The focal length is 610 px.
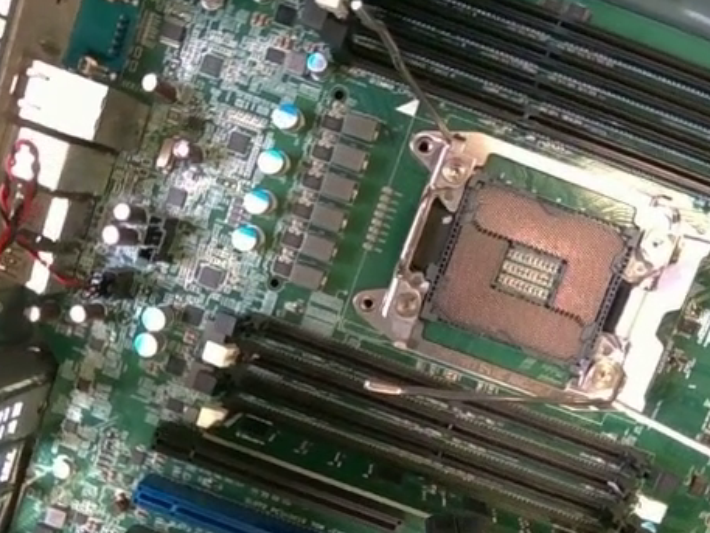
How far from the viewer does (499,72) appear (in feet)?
0.650

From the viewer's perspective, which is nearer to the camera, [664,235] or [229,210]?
[664,235]

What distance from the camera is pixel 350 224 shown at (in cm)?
20.9

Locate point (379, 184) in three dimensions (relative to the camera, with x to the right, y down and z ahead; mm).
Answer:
(9, -27, 207)

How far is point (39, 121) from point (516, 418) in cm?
17.4

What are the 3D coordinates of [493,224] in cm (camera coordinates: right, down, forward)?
(4.6, -1.4, 20.2)

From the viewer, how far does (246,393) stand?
208 mm

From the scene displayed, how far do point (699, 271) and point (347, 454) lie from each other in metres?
0.134

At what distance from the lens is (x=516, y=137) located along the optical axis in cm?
20.2

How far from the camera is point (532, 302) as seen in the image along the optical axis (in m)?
0.202

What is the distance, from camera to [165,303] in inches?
8.55

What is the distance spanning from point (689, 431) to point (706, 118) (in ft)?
0.345

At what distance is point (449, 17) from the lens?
0.200 m

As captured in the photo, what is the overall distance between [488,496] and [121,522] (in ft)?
0.436

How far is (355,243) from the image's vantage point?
20.9cm

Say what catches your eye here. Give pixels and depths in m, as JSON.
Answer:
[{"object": "CPU socket", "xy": [530, 271], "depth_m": 0.203}]
